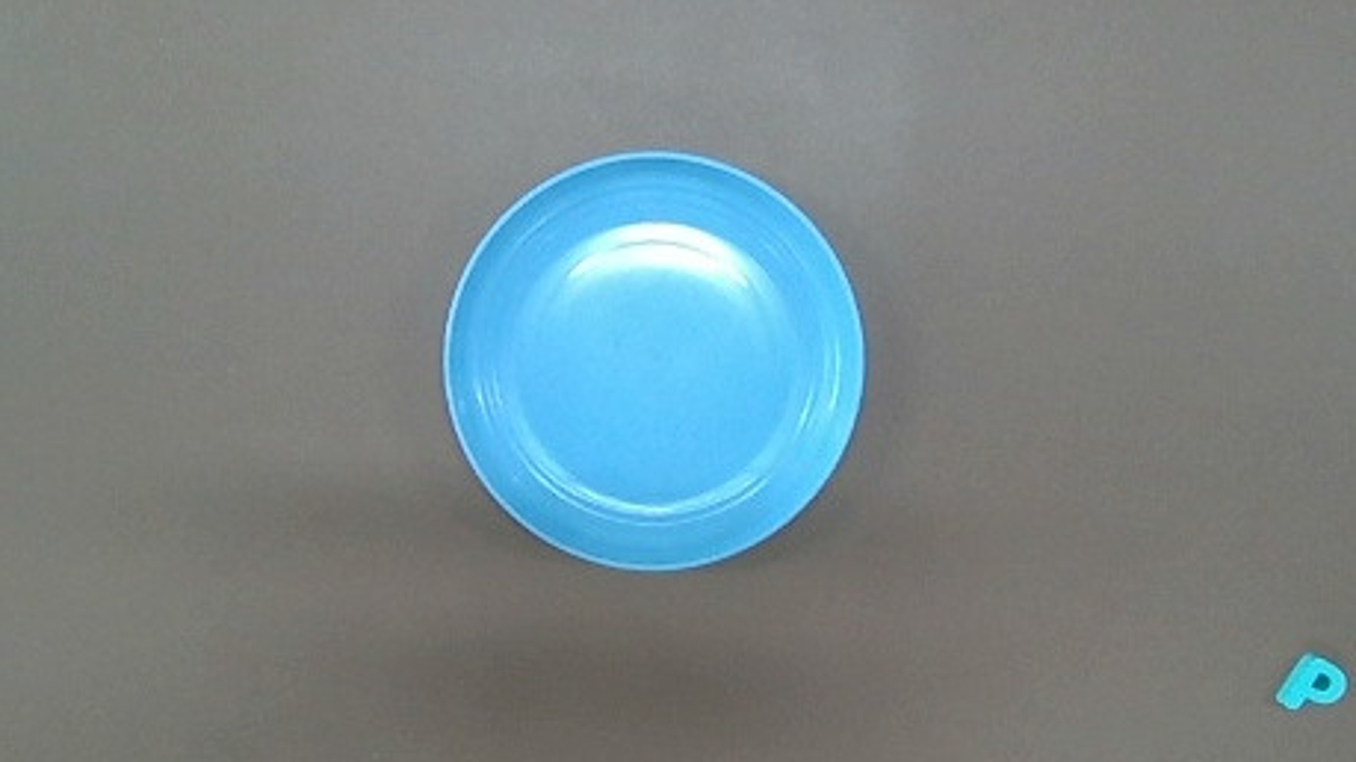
- the blue plate at x=657, y=329 span across: 0.197 m.
- the blue plate at x=657, y=329 camera distance: 0.555 m.
